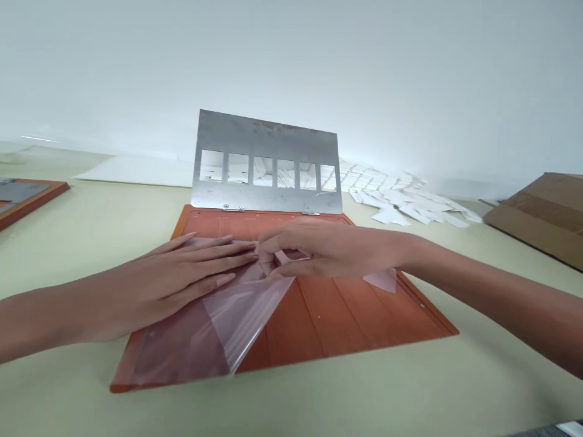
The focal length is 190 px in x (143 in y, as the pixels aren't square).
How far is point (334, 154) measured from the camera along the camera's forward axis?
414 mm

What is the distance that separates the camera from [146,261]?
0.518ft

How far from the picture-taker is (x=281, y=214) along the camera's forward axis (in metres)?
0.351

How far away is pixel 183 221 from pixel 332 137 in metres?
0.374

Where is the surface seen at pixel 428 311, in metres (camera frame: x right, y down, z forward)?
(0.156, 0.141, 0.237)

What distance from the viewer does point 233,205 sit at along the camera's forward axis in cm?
32.0

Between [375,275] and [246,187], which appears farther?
[246,187]

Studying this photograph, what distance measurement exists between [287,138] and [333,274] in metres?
0.352

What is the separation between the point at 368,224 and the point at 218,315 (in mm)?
357

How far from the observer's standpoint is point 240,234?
0.273 metres

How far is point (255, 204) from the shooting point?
1.100ft

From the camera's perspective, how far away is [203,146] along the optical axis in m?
0.320

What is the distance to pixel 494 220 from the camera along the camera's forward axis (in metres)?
0.567

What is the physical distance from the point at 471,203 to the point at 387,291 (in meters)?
0.818

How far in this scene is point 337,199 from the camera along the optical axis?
402 millimetres

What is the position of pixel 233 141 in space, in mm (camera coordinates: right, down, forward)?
(-107, -186, 338)

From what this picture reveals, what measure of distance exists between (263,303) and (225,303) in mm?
36

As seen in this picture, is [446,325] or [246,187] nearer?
[446,325]

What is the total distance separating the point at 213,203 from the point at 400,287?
12.22 inches

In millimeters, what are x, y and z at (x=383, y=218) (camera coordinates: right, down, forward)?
(207, -2, 462)
